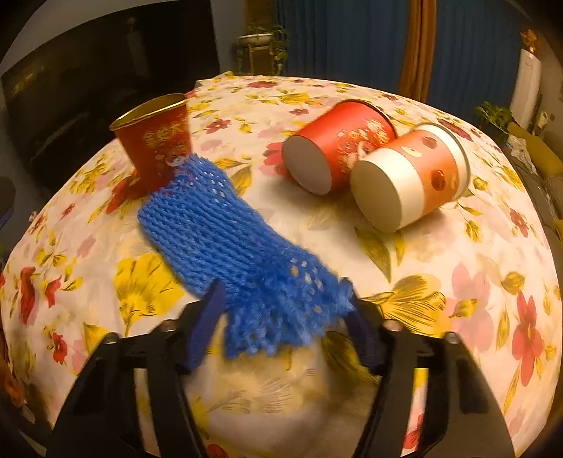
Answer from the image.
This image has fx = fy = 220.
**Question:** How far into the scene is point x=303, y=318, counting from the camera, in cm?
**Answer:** 9.0 cm from the camera.

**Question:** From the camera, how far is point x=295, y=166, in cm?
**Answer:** The camera is 16.7 cm from point x=295, y=166.

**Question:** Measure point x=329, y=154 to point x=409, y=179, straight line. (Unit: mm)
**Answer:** Estimated: 55 mm.

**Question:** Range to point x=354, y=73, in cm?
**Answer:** 212.6 cm or so.

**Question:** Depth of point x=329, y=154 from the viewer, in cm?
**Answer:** 13.4 cm from the camera.

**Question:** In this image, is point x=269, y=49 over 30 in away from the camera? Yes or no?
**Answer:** yes

